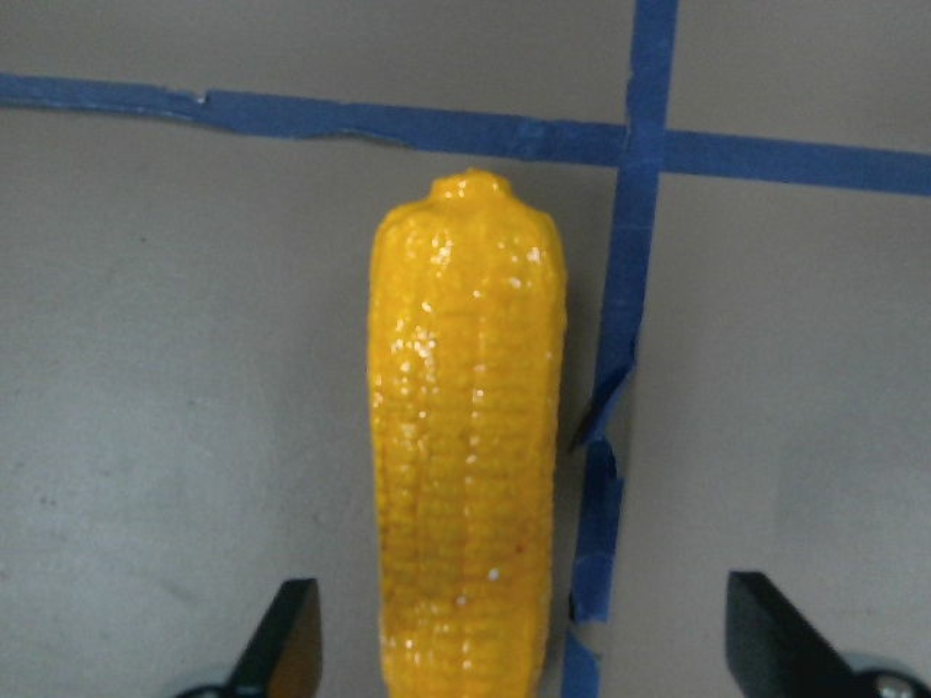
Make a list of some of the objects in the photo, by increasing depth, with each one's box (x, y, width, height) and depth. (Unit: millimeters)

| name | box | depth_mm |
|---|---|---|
| yellow toy corn cob | [368, 170, 198, 528] | 125 |
| blue tape | [572, 0, 106, 622] | 156 |
| blue tape | [665, 131, 266, 65] | 159 |
| blue tape | [0, 74, 626, 93] | 160 |

